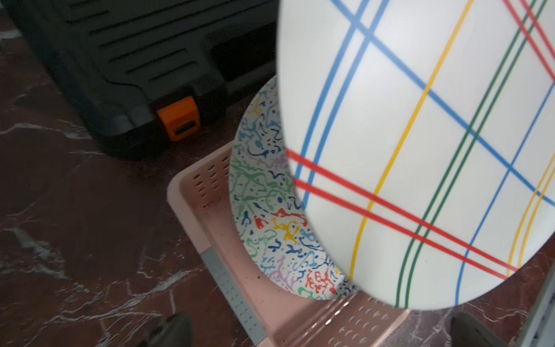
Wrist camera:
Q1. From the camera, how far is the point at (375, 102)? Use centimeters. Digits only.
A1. 10

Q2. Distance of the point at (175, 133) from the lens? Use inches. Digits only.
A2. 12

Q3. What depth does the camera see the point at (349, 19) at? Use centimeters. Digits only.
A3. 9

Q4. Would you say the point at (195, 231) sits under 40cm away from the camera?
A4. Yep

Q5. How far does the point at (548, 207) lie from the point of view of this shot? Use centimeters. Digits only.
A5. 16

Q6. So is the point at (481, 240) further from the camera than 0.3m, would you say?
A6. Nope

